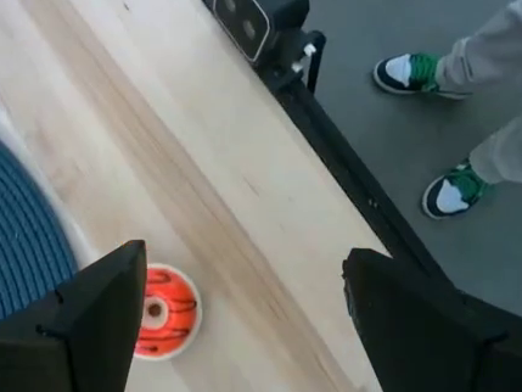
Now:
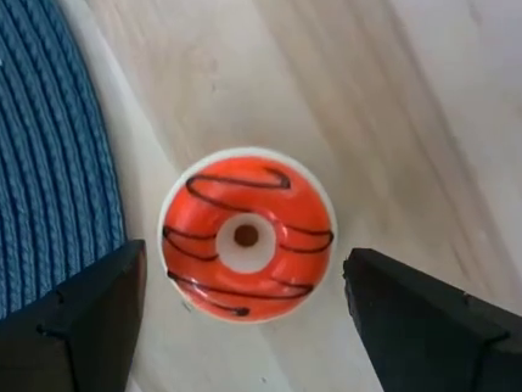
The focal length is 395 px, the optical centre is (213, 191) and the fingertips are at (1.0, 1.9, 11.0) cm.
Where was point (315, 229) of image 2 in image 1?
[185, 299]
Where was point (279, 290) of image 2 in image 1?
[172, 334]
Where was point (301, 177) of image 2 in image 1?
[175, 274]
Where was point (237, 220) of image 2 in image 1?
[148, 302]
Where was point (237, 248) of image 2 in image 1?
[150, 317]
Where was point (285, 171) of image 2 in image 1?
[167, 273]
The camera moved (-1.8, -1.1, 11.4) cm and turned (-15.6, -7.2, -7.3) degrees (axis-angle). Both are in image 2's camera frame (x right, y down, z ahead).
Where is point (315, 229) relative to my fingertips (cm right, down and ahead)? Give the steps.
In image 1: (185, 299)
Lens distortion: small
Without the rotation = (185, 299) rotated by (15.6, 7.2, 7.3) degrees = (229, 188)
Parallax in x = 229 − 315 = -86 px
Pixels from centre = 229 − 213 = 16 px
Depth = (focal length × move right − pixels from centre × move ahead) ÷ parallax = (395 × (-1.8) − 16 × 11.4) ÷ (-86) = (-711 − 182.4) ÷ (-86) = -893.4 ÷ (-86) = 10.4 cm
Right of the camera = (x − centre x) × depth ÷ focal length = (315 − 213) × 10.4 ÷ 395 = 2.7 cm
Down from the camera = (y − centre y) × depth ÷ focal length = (229 − 191) × 10.4 ÷ 395 = 1.0 cm
From the fingertips = (right, down, depth) − fingertips = (2.7, 1.0, 10.4) − (1.0, 1.9, 11.0) = (1.7, -0.9, -0.6) cm
Between the fingers? maybe
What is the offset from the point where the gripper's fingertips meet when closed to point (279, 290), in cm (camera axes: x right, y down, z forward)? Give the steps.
In image 1: (172, 334)
Lens distortion: small
Without the rotation = (172, 334) rotated by (15.6, 7.2, 7.3) degrees = (213, 217)
Parallax in y = 217 − 290 = -73 px
Pixels from centre = 217 − 191 = 26 px
Depth = (focal length × move down − pixels from centre × move ahead) ÷ parallax = (395 × (-1.1) − 26 × 11.4) ÷ (-73) = (-434.5 − 296.4) ÷ (-73) = -730.9 ÷ (-73) = 10.0 cm
Right of the camera = (x − centre x) × depth ÷ focal length = (279 − 213) × 10.0 ÷ 395 = 1.7 cm
Down from the camera = (y − centre y) × depth ÷ focal length = (290 − 191) × 10.0 ÷ 395 = 2.5 cm
From the fingertips = (right, down, depth) − fingertips = (1.7, 2.5, 10.0) − (1.0, 1.9, 11.0) = (0.7, 0.6, -1.0) cm
Between the fingers? yes
